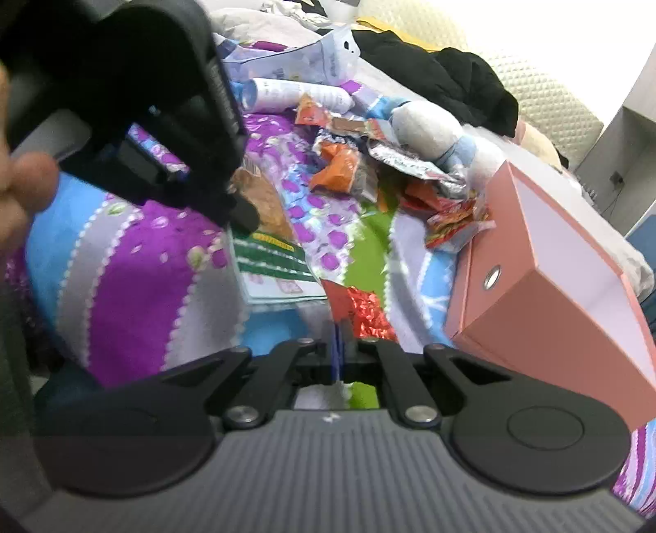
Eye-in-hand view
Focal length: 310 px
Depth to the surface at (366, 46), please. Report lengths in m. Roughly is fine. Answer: 0.72 m
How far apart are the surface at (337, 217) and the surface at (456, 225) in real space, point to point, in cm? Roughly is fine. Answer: 15 cm
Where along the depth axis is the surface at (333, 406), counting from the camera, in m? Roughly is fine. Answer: 0.18 m
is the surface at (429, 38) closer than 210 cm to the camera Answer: yes
